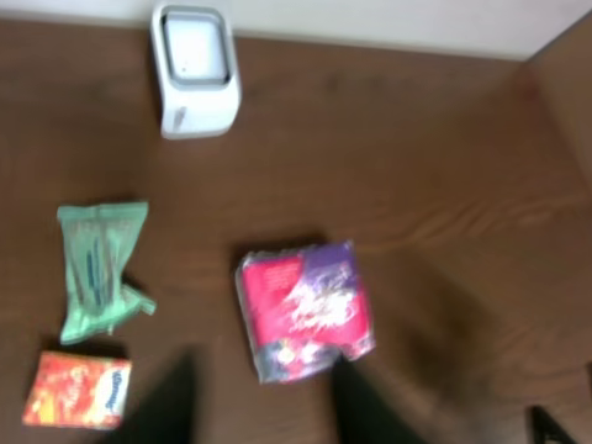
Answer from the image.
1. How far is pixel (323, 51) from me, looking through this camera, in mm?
629 mm
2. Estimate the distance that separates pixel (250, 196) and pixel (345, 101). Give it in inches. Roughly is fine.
9 in
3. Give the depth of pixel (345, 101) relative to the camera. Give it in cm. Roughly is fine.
61 cm
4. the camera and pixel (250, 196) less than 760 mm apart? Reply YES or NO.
YES
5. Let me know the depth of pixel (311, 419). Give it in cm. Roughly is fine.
42 cm
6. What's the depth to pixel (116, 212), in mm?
368 mm
